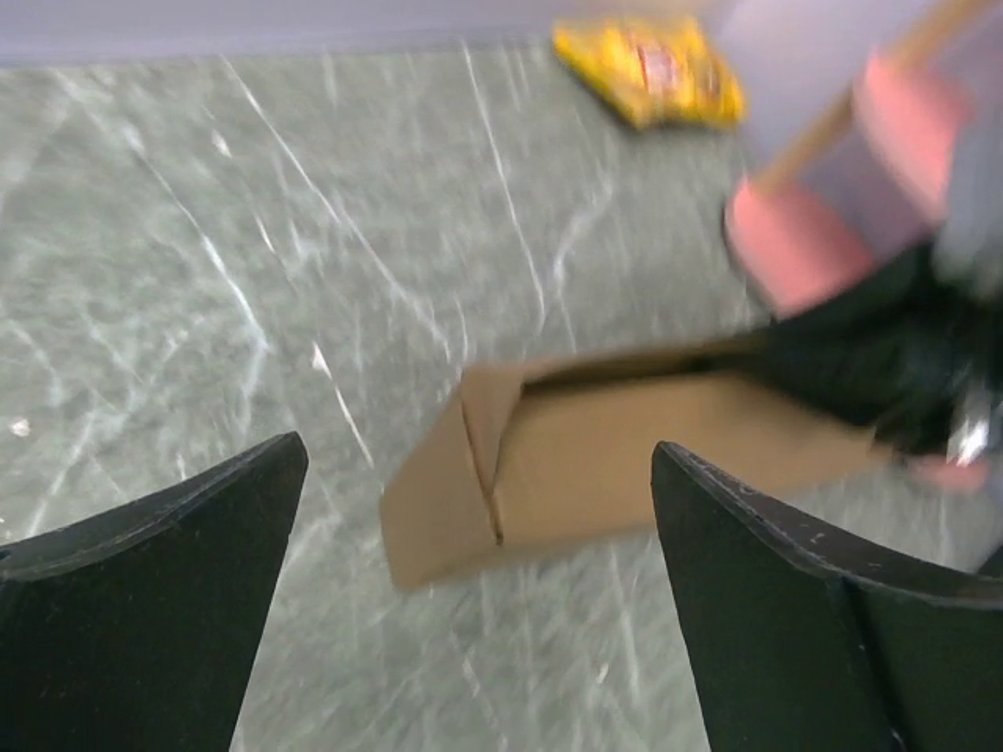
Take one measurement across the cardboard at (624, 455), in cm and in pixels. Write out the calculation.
True span ≈ 7.6 cm
Opposite edges: (600, 357), (643, 528)
Span in pixels = √((643 - 600)² + (528 - 357)²) = 176 px
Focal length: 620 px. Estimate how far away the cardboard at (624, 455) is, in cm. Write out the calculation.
Depth = focal length · true span / span in pixels = 620 · 7.6 / 176 = 26.8 cm
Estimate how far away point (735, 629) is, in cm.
9.7
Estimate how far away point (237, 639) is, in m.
0.114
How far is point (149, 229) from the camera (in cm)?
42.9
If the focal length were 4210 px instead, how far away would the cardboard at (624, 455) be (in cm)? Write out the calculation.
Depth = focal length · true span / span in pixels = 4210 · 7.6 / 176 = 181.8 cm
